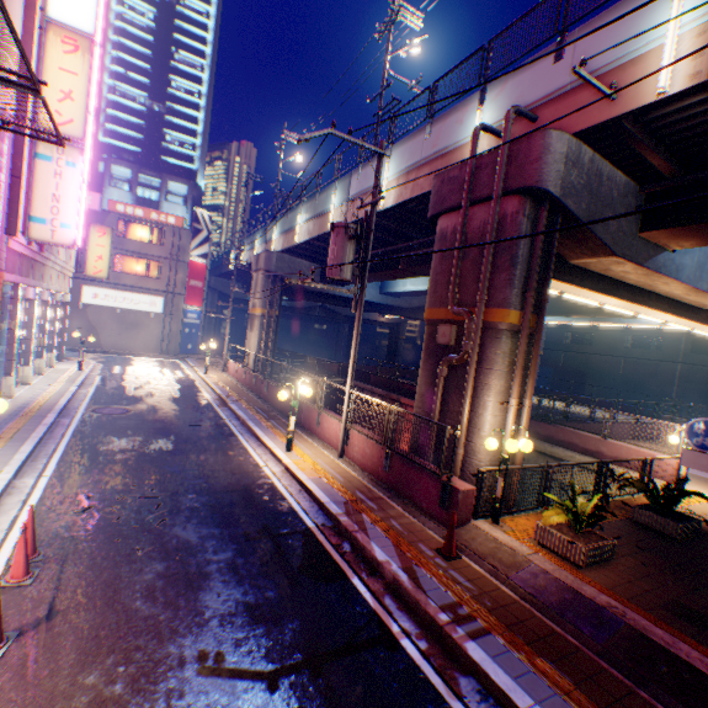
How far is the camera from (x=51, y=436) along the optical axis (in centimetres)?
1169

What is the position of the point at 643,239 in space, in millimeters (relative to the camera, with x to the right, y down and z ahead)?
(8211, -3249, 11228)

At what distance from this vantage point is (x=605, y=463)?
36.9ft

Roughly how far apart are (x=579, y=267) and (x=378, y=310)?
2298cm

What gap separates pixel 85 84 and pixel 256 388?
14677mm

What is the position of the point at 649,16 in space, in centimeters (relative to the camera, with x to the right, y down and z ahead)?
(598, -683, 806)

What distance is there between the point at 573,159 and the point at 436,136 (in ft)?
18.8

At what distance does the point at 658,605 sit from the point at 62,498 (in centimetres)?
1135

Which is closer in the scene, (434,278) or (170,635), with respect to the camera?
(170,635)

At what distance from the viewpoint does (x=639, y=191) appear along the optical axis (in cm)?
1080

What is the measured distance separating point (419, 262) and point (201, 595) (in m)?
16.9

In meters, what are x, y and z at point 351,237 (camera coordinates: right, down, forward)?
(-0.07, -3.39, 11.44)

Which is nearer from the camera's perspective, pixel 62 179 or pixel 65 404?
pixel 62 179

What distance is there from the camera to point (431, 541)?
802 centimetres

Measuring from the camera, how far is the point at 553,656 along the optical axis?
17.4ft

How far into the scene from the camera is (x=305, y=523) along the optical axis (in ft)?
27.8

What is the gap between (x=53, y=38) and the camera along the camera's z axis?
1271cm

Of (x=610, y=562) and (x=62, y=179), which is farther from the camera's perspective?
(x=62, y=179)

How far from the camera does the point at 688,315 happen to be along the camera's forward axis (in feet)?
52.5

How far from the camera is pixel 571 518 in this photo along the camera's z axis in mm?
7807

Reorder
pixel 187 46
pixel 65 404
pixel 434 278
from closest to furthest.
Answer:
pixel 434 278
pixel 65 404
pixel 187 46

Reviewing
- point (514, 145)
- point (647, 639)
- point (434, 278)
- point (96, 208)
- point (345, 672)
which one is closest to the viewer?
point (345, 672)

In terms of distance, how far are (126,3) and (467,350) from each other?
2943 inches
